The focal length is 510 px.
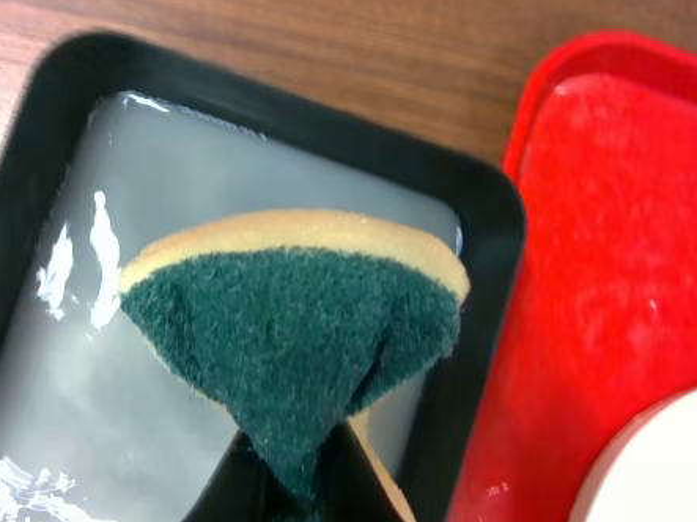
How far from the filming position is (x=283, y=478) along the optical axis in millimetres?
75

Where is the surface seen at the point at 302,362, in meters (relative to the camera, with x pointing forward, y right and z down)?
(0.073, -0.007, 0.014)

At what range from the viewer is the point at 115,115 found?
206 mm

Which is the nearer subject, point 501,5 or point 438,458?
point 438,458

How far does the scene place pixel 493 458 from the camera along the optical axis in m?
0.231

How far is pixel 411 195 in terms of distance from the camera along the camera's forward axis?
0.229 meters

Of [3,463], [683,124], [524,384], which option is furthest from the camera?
[683,124]

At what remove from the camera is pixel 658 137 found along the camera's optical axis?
0.255 metres

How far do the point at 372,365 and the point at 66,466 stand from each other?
0.179 m

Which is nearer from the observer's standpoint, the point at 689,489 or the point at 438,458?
the point at 438,458

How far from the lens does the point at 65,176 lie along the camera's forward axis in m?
0.201

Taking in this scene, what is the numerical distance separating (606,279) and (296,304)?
0.703 ft

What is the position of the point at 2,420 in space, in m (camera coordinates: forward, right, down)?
(0.192, -0.139, 0.064)

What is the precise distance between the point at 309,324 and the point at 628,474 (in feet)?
0.740

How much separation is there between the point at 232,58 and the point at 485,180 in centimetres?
12.1

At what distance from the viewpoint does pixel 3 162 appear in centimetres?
16.2

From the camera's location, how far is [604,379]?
24.3 cm

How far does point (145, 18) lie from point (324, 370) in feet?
0.675

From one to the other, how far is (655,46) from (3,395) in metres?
0.317

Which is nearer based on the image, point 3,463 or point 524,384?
point 3,463

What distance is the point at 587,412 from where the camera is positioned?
0.241 meters

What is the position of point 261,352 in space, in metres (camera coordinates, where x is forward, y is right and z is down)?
(0.073, -0.013, 0.013)

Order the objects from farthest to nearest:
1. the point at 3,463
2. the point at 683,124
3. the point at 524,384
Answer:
1. the point at 683,124
2. the point at 524,384
3. the point at 3,463
